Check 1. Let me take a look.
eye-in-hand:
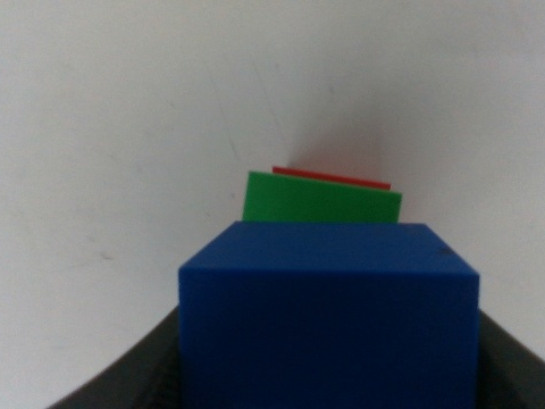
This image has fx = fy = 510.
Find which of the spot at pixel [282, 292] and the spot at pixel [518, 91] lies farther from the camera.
spot at pixel [518, 91]

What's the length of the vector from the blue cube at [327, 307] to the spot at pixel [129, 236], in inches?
7.5

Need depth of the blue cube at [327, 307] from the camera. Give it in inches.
3.7

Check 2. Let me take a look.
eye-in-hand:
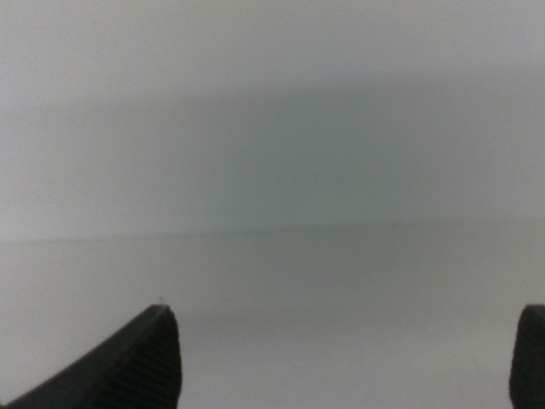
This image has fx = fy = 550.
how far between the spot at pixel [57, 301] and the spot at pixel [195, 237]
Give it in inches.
6.6

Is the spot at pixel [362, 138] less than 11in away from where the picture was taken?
no

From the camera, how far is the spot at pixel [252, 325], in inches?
20.2

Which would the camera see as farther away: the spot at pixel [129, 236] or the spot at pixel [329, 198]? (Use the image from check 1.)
spot at pixel [129, 236]

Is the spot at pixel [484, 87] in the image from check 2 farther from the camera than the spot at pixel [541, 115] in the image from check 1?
yes

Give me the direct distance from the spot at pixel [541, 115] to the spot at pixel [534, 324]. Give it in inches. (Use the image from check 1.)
4.1

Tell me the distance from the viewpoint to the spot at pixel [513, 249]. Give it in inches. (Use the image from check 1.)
9.9

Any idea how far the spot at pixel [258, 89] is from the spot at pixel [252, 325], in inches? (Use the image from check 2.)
9.8

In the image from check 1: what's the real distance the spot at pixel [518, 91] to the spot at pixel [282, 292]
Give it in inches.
8.3

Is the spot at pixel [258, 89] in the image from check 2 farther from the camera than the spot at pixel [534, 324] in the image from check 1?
yes

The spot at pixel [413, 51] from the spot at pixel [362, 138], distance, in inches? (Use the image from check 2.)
4.1

